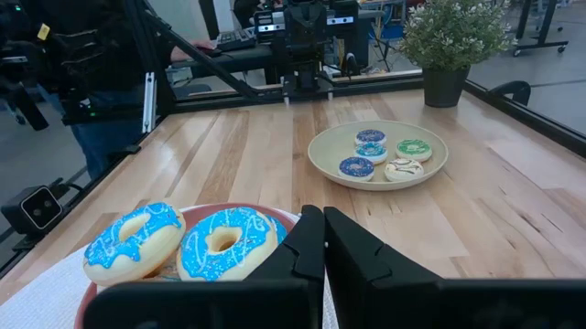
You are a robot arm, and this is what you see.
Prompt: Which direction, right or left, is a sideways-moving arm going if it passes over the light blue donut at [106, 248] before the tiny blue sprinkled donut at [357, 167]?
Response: right

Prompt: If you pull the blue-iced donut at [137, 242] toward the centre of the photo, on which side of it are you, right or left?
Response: right

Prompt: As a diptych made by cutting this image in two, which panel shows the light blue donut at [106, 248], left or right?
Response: left

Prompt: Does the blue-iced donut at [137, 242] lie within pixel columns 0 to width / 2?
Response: yes

